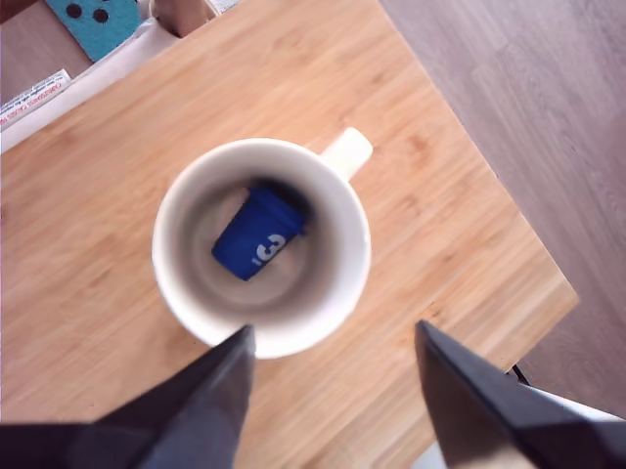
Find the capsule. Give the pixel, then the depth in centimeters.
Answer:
[256,238], 22.4 centimeters

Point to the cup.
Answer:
[195, 294]

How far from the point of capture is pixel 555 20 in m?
1.272

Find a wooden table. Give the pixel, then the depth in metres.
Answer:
(440, 226), 0.284 metres

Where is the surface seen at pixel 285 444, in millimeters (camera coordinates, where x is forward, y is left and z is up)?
(254, 18, -121)

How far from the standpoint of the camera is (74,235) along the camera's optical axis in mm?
229

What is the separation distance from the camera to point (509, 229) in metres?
0.298

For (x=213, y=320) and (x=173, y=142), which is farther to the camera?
(x=173, y=142)

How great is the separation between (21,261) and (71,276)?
0.024 meters

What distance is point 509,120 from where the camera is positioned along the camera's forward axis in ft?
4.035

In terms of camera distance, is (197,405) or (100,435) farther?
(197,405)

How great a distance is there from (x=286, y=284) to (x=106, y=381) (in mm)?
105

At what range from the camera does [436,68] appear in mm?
1164

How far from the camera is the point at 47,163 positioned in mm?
227

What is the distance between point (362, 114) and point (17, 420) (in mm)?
248

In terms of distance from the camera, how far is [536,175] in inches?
49.47

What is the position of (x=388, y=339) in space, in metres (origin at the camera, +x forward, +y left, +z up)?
(0.273, -0.045, -0.066)

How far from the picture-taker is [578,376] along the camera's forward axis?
4.229 feet

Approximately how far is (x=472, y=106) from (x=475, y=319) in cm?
104.0

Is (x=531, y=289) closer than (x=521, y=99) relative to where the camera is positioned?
Yes
